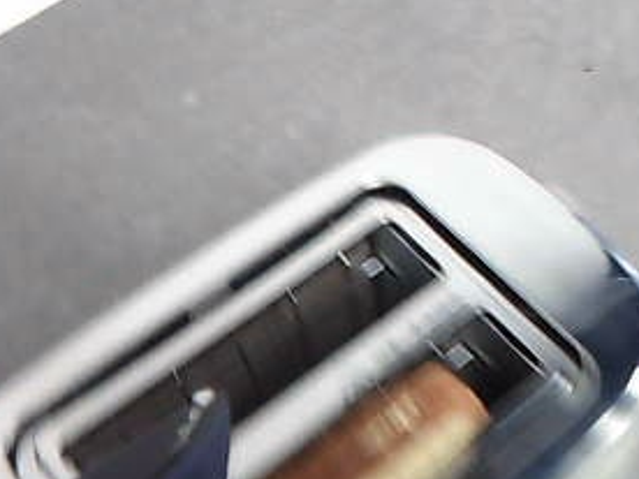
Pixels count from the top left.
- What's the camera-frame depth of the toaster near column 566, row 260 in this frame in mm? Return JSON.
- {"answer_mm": 382}
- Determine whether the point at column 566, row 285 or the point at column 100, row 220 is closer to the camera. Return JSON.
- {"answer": "point at column 566, row 285"}
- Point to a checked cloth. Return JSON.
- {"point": null}
